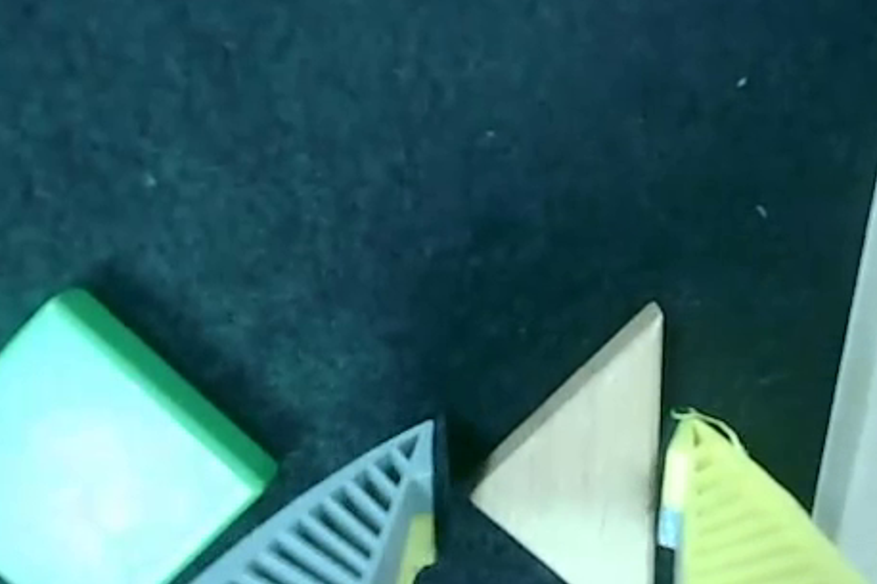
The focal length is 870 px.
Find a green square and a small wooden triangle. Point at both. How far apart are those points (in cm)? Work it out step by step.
Green square: at (77, 464), depth ≈ 10.8 cm
Small wooden triangle: at (579, 471), depth ≈ 11.5 cm
Offset across the image ≈ 6.3 cm
Depth offset = 11.5 − 10.8 = 0.7 cm
Total distance = √(offset across the image² + depth offset²) = √(6.3² + 0.7²) = 6.3 cm
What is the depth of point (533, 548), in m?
0.119
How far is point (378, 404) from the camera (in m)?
0.117
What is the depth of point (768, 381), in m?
0.116
